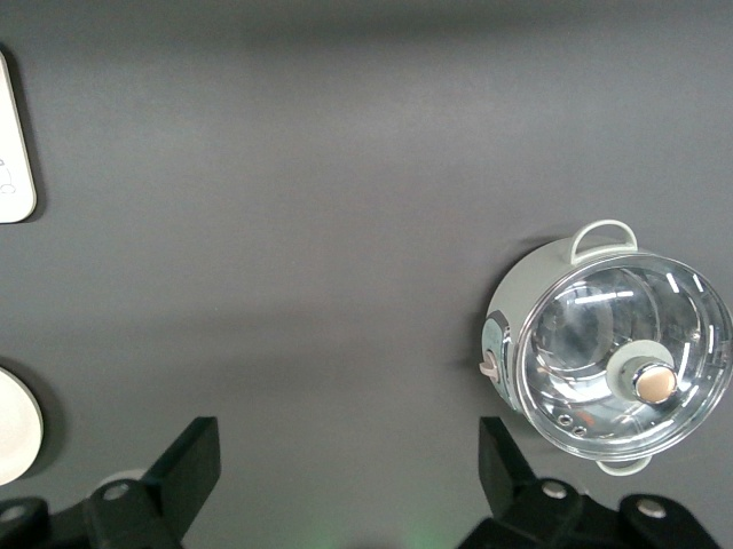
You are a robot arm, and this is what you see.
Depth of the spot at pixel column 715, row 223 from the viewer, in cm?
58.1 centimetres

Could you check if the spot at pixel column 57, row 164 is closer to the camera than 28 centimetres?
no

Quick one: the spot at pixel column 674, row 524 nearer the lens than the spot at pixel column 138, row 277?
yes

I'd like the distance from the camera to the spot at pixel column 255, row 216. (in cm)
57.2 centimetres

